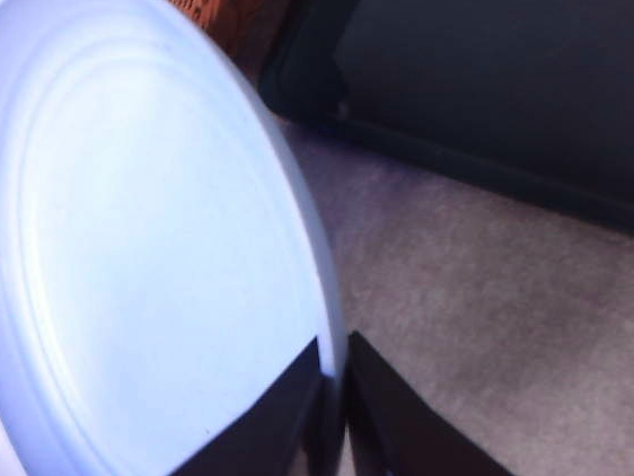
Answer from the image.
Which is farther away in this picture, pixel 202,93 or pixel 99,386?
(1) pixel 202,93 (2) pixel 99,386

2

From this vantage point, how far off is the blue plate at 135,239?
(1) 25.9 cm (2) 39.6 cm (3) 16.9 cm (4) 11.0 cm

3

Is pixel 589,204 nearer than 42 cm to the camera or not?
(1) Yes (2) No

1

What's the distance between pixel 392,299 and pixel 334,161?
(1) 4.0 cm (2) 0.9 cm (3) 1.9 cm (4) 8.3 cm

4

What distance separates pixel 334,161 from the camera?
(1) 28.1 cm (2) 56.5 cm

1

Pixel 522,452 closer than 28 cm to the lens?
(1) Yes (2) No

1

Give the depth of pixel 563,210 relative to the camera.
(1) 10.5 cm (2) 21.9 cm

2

